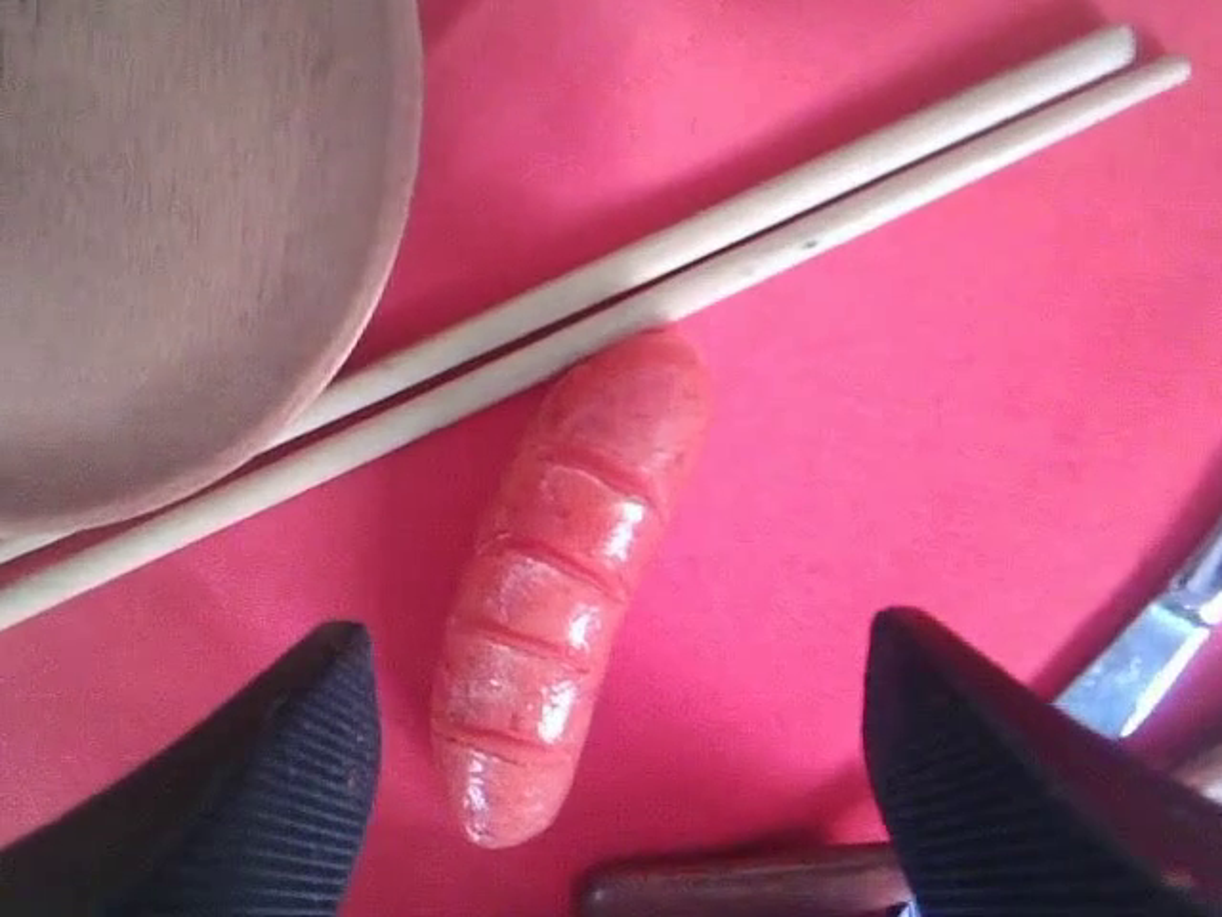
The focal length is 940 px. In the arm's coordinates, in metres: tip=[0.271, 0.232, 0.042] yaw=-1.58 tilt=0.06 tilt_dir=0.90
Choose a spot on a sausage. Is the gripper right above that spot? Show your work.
Sausage: pixel (554, 574)
Going straight down, the gripper lands at: (624, 568)
Error right in the image ≈ -0.011 m
Error up in the image ≈ 0.000 m
Image right, in the arm's axes = (cos(yaw), sin(yaw)) = (cos(-1.58), sin(-1.58)) = (-0.009, -1.000)
Image up, in the arm's axes = (-sin(yaw), cos(yaw)) = (1.000, -0.009)
Move = error right × image right + error up × image up = -0.011 × (-0.009, -1.000) + 0.000 × (1.000, -0.009) = (0.000, 0.011) m
Target = tip + move = (0.271, 0.232) + (0.000, 0.011) = (0.271, 0.243) m
Length of the move = √(0.000² + 0.011²) = 0.011 m
Lined up (within 0.02 m)? 0.011 < 0.02, so yes
